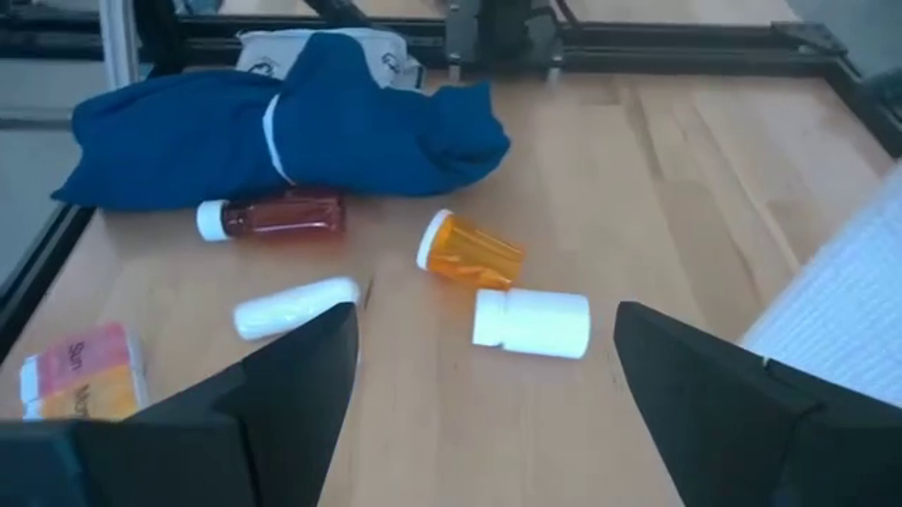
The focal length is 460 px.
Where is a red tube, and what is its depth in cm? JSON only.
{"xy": [276, 218], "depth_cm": 33.9}
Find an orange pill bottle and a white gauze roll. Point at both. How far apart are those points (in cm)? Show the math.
Orange pill bottle: pixel (472, 252), depth ≈ 32.2 cm
White gauze roll: pixel (293, 307), depth ≈ 29.6 cm
Offset across the image ≈ 12.3 cm
Depth offset = 32.2 - 29.6 = 2.6 cm
Straight-line distance = √(offset across the image² + depth offset²) = √(12.3² + 2.6²) = 12.6 cm
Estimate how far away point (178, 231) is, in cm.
35.9
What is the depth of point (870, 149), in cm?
44.7
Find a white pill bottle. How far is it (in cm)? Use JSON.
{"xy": [532, 323], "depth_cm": 28.6}
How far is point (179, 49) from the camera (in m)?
0.483
